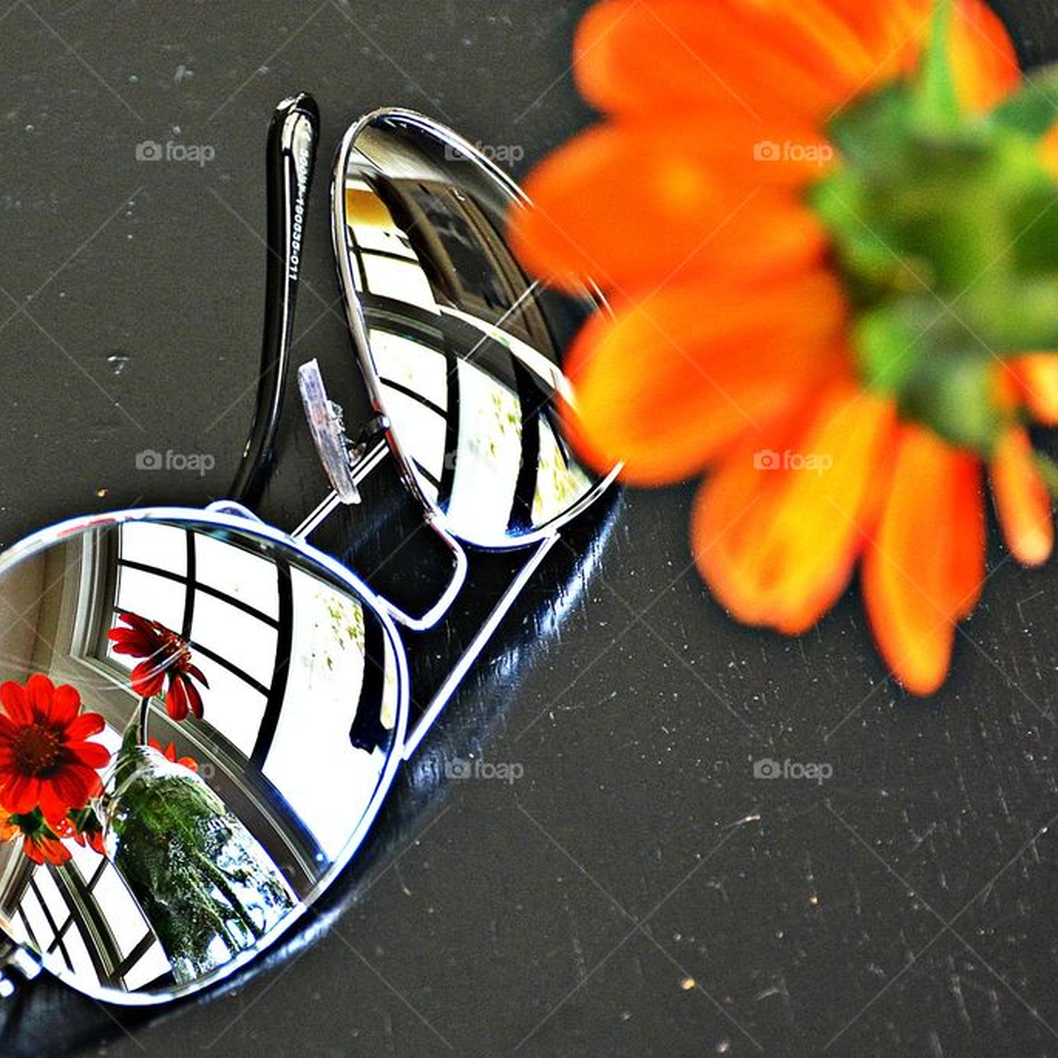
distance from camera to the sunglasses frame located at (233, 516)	10.2 inches.
